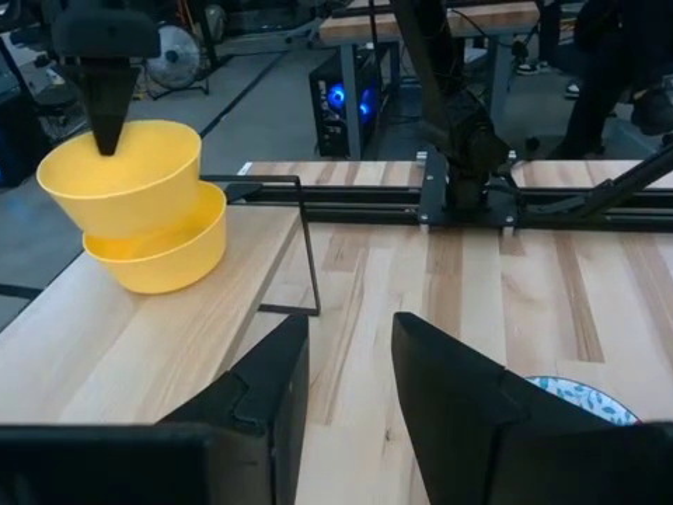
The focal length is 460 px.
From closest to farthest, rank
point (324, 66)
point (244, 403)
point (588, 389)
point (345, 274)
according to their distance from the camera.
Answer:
point (244, 403), point (588, 389), point (345, 274), point (324, 66)

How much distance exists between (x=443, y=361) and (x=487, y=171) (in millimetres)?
527

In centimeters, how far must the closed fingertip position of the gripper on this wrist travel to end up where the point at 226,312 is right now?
24.2

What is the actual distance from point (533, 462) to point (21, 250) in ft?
9.207

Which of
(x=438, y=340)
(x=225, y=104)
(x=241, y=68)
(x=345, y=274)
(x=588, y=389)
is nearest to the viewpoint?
(x=438, y=340)

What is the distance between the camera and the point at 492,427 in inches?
2.41

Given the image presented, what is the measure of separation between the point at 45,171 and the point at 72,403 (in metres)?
0.168

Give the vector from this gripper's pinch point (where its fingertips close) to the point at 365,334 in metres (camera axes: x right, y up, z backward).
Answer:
(0.026, -0.069, -0.387)

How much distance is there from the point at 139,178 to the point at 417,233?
376 mm

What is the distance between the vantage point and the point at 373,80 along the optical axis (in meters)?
2.660

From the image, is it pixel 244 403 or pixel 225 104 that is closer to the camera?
pixel 244 403

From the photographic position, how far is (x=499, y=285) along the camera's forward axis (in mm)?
534

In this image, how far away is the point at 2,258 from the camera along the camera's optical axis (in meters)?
2.241

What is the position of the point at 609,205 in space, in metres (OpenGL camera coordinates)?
(0.333, 0.058, -0.571)

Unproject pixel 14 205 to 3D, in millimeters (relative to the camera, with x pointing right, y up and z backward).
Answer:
(-2004, 293, -2701)

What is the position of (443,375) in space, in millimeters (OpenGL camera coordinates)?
(18, -20, -76)

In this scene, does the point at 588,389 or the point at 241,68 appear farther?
the point at 241,68

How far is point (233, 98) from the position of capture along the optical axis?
3.804m

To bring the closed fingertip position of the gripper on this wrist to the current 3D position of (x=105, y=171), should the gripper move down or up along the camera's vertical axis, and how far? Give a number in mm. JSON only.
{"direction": "up", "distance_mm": 88}

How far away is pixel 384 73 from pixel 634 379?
302.4 centimetres

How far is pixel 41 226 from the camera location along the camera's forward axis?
2.460 meters

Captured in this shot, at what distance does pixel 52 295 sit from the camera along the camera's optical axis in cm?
37.3

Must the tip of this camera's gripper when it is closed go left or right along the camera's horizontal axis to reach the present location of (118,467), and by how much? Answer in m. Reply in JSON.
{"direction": "left", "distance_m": 0.021}

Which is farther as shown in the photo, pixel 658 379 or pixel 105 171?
pixel 658 379

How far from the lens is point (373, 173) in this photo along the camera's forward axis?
77.0cm

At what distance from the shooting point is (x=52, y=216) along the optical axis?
253.4 cm

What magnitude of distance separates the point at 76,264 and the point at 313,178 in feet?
1.460
